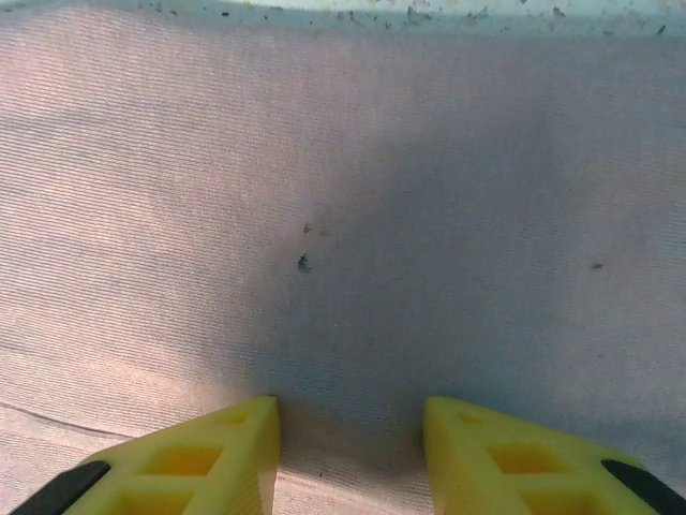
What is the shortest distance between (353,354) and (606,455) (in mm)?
53

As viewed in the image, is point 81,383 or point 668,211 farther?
point 81,383

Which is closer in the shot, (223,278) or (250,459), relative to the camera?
(250,459)

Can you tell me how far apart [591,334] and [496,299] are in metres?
0.022

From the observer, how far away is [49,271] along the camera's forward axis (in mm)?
104

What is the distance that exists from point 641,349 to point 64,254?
13.7cm

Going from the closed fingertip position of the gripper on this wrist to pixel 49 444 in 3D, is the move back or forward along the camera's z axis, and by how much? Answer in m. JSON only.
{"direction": "forward", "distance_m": 0.019}

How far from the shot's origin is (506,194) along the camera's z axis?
0.293 feet

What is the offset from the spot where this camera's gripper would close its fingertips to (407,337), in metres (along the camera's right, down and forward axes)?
(0.013, -0.017, 0.004)

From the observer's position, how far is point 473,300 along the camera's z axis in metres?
0.094

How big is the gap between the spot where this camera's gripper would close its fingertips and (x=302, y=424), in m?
0.017

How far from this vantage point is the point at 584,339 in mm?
93

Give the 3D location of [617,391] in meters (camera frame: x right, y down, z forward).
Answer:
(0.062, 0.029, 0.094)

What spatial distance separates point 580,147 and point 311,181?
0.057m

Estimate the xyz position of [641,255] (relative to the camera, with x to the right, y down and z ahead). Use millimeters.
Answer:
(63, -1, 89)

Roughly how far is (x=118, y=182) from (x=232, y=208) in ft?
0.093

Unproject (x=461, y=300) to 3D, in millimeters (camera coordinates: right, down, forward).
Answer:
(26, 9, 94)

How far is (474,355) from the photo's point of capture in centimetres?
9.6

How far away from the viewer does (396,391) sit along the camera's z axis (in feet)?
0.327

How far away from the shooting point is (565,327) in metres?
0.093

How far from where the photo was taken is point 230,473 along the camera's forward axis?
0.061 m

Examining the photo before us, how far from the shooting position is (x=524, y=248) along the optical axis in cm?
9.1

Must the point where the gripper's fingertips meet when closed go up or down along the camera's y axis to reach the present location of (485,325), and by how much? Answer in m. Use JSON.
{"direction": "up", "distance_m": 0.020}

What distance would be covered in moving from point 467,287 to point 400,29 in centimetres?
5.6
